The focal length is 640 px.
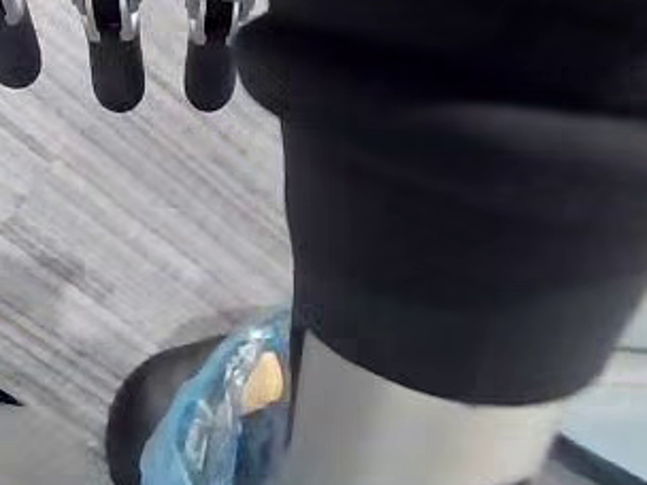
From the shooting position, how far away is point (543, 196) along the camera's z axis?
0.198 feet

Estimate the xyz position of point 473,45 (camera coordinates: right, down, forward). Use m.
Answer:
(0.013, -0.017, 0.056)

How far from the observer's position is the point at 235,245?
0.654 meters

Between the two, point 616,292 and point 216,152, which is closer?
point 616,292

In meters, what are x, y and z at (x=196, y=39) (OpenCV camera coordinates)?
(-0.034, -0.055, 0.167)

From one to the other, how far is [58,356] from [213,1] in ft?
1.582

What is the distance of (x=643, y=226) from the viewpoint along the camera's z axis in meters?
0.066

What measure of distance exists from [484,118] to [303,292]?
0.034 metres

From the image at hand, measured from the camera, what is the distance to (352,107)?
0.199 feet

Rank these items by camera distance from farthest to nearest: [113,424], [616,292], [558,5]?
1. [113,424]
2. [616,292]
3. [558,5]

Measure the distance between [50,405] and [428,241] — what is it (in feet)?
1.843

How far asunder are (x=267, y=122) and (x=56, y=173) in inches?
9.20

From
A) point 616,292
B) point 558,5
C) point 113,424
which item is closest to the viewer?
point 558,5

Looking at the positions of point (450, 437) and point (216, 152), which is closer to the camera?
point (450, 437)

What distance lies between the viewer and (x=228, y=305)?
64.4 centimetres

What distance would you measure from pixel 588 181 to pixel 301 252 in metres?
0.033

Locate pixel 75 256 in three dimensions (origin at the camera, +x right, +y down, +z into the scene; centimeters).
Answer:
(-22.9, 1.3, 56.7)

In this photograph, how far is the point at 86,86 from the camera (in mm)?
583

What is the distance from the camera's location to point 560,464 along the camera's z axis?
2.818 ft

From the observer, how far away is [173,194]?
62.2 centimetres

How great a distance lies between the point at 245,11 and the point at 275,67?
9.8cm

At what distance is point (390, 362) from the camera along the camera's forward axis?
7.5cm
